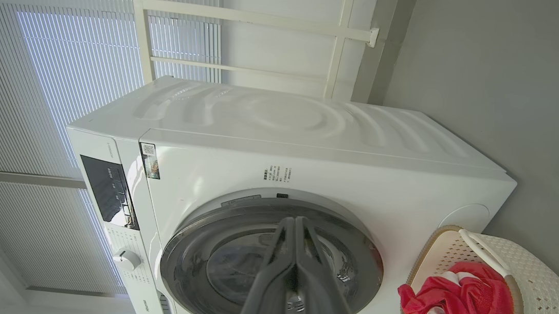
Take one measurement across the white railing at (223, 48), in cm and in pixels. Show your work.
Actual size ≈ 84.4 cm
Endpoints: (140, 48), (342, 48)
Size in the image = 342 − 140 = 202 px
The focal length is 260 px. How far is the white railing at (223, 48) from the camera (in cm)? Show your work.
Distance = focal length × actual size ÷ size in the image = 260 × 84.4 ÷ 202 = 108.6 cm
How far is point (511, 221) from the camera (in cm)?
46.8
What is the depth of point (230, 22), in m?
1.083
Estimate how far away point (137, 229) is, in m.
0.527
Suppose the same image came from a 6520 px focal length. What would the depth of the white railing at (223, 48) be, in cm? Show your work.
Distance = focal length × actual size ÷ size in the image = 6520 × 84.4 ÷ 202 = 2724.2 cm
